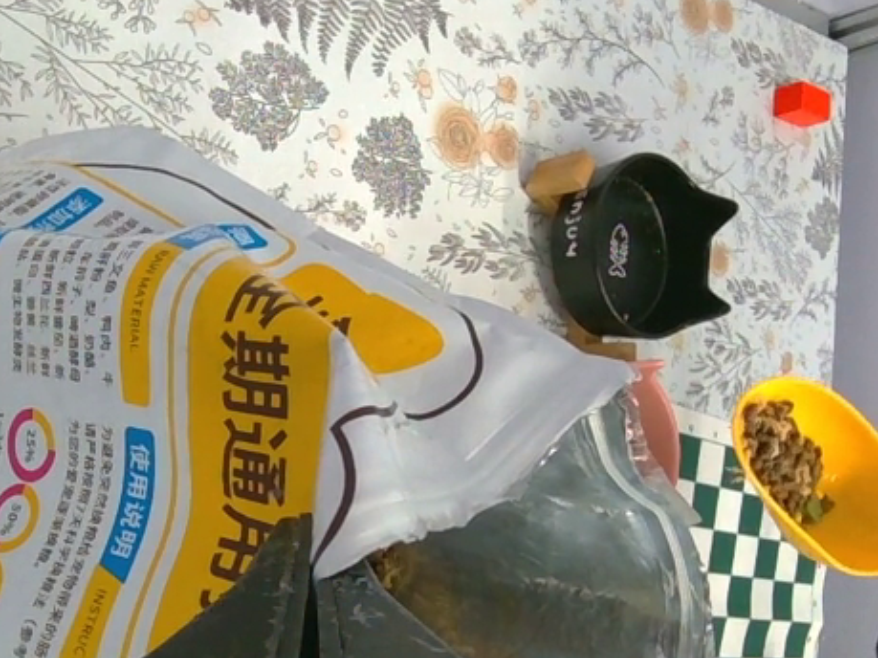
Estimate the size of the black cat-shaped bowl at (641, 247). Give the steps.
Physical span ≈ 12.7 cm
Edge pixels: (637, 155), (637, 339)
Span in pixels = 339 − 155 = 184 px
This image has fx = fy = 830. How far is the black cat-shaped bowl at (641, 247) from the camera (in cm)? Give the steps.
Distance = focal length × physical span ÷ span in pixels = 830 × 12.7 ÷ 184 = 57.3 cm
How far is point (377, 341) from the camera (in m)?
0.17
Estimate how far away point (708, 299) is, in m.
0.58
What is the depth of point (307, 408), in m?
0.15
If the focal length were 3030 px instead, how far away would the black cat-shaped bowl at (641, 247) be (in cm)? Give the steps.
Distance = focal length × physical span ÷ span in pixels = 3030 × 12.7 ÷ 184 = 209.1 cm
